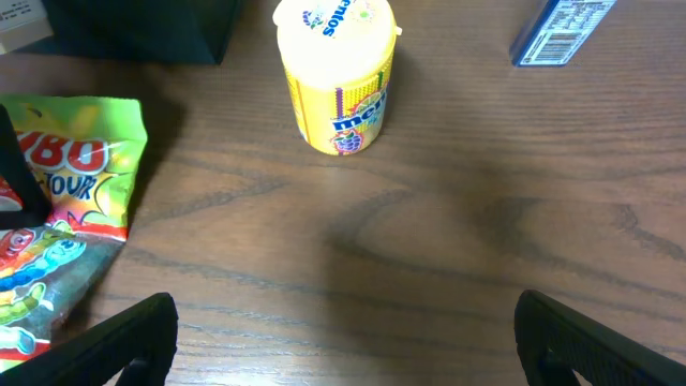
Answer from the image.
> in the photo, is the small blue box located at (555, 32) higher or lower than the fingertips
In the photo, the small blue box located at (555, 32) appears higher than the fingertips.
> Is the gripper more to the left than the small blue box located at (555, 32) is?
Yep
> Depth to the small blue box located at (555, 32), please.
22.3 cm from the camera.
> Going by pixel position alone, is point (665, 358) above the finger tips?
Nope.
